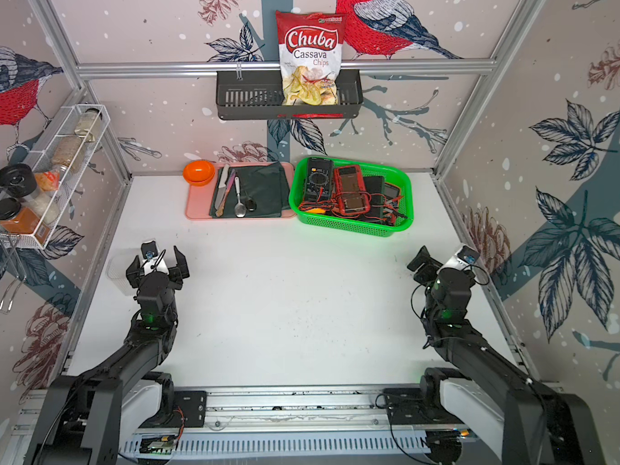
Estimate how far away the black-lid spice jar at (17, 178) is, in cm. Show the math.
Actual size ~ 7.8 cm
Endpoints: (1, 166), (33, 190)
Apparent size = sqrt((33 - 1)**2 + (190 - 166)**2) = 40 px
Focal length ~ 330 px
Distance from the camera = focal length * actual size / apparent size = 330 * 7.8 / 40 = 64.3 cm
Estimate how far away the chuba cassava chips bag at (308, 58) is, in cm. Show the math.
Actual size ~ 22.9 cm
Endpoints: (305, 105), (310, 12)
Apparent size = sqrt((310 - 305)**2 + (105 - 12)**2) = 93 px
Distance from the camera = focal length * actual size / apparent size = 330 * 22.9 / 93 = 81.3 cm
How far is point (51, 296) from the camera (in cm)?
86.9
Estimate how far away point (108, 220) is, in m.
1.160
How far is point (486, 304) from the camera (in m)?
0.920
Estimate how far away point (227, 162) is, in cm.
124.4
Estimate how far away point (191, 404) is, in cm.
74.8
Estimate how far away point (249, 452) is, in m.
0.705
